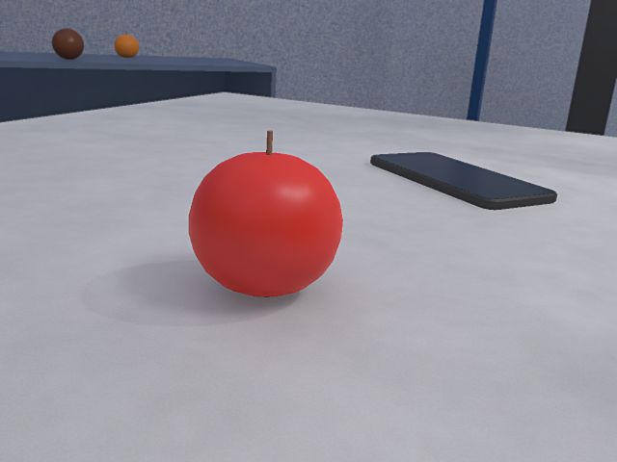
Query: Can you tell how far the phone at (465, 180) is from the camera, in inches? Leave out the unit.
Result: 18.7
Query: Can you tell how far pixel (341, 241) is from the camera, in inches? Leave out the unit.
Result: 13.6
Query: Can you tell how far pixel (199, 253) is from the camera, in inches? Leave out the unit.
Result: 10.0
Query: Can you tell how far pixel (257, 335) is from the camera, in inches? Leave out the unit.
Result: 9.3
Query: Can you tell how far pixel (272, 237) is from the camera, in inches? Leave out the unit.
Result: 9.3
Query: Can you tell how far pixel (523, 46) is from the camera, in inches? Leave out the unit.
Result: 135.3
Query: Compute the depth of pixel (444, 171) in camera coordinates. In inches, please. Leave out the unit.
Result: 19.7
